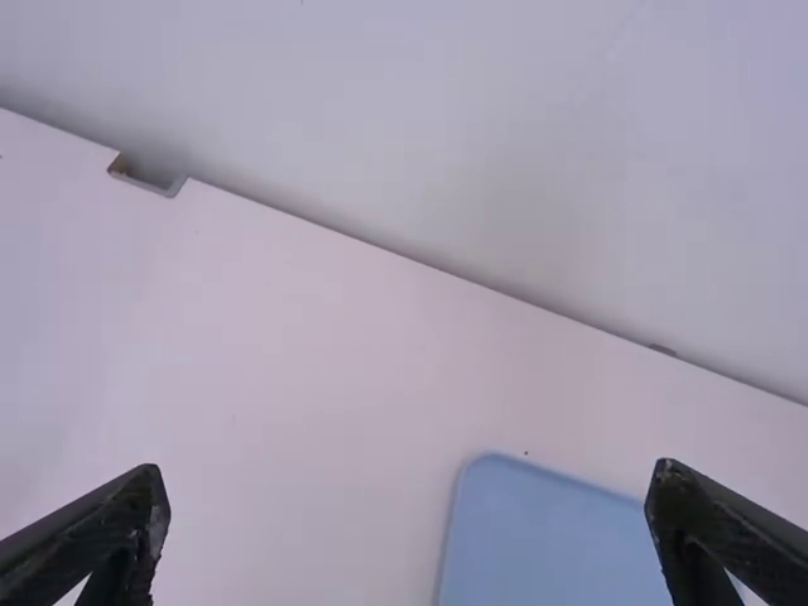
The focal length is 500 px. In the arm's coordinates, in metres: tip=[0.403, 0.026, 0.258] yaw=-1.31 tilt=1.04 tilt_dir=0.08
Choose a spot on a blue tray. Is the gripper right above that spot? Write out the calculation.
Blue tray: at (537, 537)
Spot straight below the gripper: (282, 581)
Gap right in the picture ≈ 0.199 m
Gap up in the picture ≈ 0.034 m
Picture right, in the arm's axes = (cos(yaw), sin(yaw)) = (cos(-1.31), sin(-1.31)) = (0.258, -0.966)
Picture up, in the arm's axes = (-sin(yaw), cos(yaw)) = (0.966, 0.258)
Move = gap right * picture right + gap up * picture up = 0.199 * (0.258, -0.966) + 0.034 * (0.966, 0.258) = (0.084, -0.183) m
New position = tip + move = (0.403, 0.026) + (0.084, -0.183) = (0.487, -0.157) m
Distance to move = sqrt(0.084^2 + (-0.183)^2) = 0.201 m
Lined up (within 0.02 m)? 0.201 >= 0.02, so no
